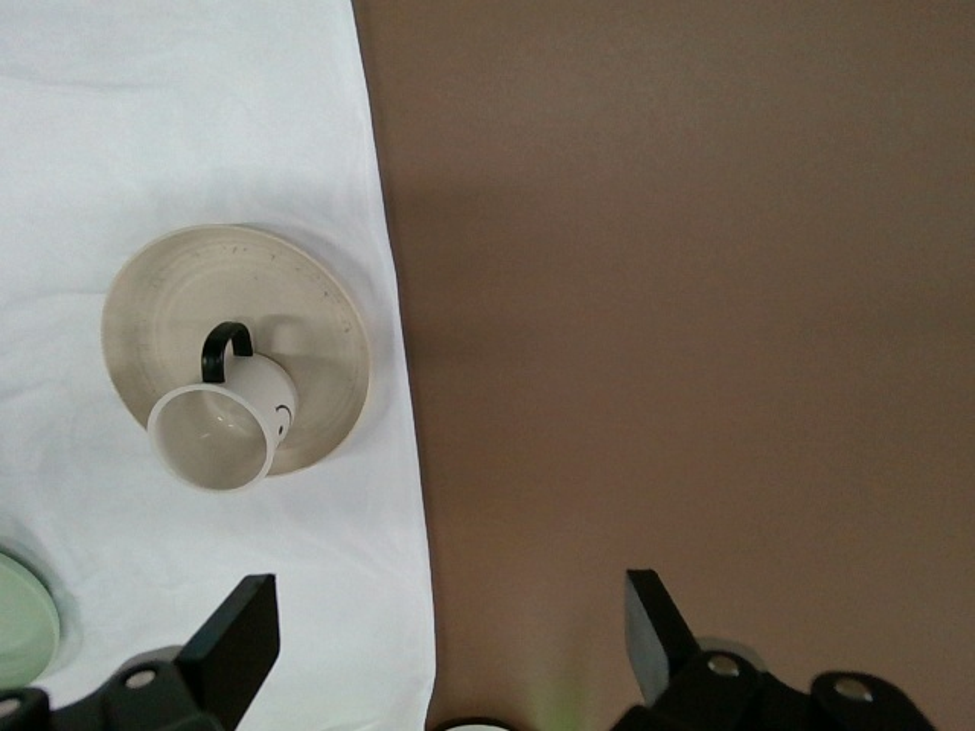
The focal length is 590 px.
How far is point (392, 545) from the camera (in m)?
0.586
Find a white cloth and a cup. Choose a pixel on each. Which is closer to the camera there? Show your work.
White cloth: at (157, 118), depth ≈ 45.1 cm
Cup: at (218, 427), depth ≈ 53.6 cm
Comparison: 45.1 < 53.6
Answer: white cloth
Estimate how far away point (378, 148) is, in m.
0.459
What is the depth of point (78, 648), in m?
0.634
